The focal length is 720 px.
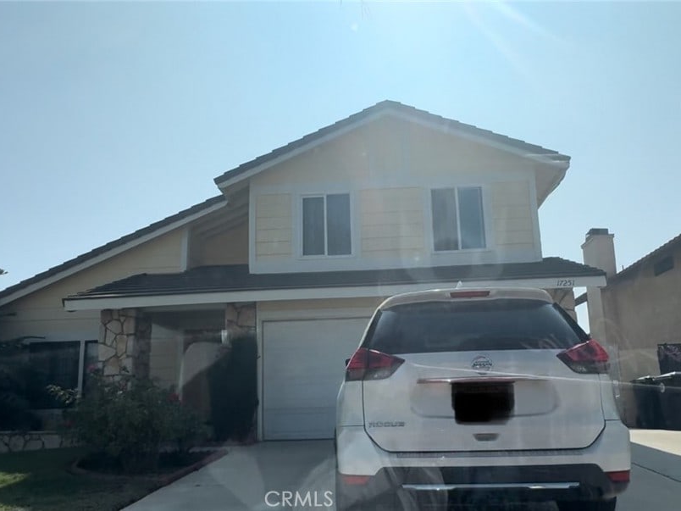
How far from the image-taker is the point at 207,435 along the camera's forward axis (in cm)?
1080

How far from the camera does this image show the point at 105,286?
13.6 meters

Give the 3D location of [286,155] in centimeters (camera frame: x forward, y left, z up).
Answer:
(1351, 101, 188)

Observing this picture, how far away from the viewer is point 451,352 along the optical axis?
452cm

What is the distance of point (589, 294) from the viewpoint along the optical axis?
924 inches

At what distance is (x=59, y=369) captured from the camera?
15233 mm

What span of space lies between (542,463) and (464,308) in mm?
1111

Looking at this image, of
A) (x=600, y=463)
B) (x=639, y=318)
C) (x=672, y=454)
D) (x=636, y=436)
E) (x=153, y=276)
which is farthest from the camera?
(x=639, y=318)

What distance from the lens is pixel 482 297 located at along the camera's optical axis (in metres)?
4.93

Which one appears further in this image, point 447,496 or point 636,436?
point 636,436

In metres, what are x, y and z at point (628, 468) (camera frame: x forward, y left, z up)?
(4.43, -1.78, -1.31)

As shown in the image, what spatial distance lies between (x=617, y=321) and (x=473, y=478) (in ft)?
69.5

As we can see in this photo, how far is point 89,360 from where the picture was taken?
1524 cm

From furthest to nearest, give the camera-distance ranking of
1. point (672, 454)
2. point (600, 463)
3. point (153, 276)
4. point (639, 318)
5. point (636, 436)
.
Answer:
point (639, 318)
point (153, 276)
point (636, 436)
point (672, 454)
point (600, 463)

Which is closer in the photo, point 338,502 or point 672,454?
point 338,502

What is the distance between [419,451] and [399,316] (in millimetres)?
929

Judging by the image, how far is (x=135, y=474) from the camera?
918 cm

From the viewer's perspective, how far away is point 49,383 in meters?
15.0

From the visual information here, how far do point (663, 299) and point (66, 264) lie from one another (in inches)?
632

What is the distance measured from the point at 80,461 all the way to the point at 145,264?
229 inches

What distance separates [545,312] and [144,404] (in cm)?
629

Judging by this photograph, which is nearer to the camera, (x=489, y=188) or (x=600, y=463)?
(x=600, y=463)

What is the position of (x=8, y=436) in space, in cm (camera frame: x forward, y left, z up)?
(1345, 622, -339)
